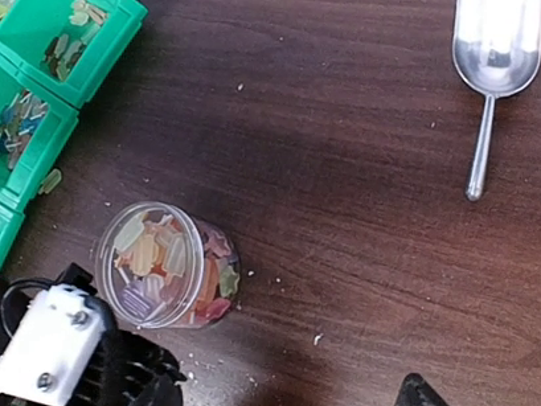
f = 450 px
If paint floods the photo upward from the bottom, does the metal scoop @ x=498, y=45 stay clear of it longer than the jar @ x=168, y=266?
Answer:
yes
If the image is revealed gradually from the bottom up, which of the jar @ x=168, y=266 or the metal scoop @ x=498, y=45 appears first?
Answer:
the jar
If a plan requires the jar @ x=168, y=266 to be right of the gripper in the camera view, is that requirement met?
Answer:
no
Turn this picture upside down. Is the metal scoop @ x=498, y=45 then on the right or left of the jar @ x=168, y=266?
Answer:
left
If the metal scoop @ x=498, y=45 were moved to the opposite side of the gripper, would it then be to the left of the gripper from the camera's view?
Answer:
yes
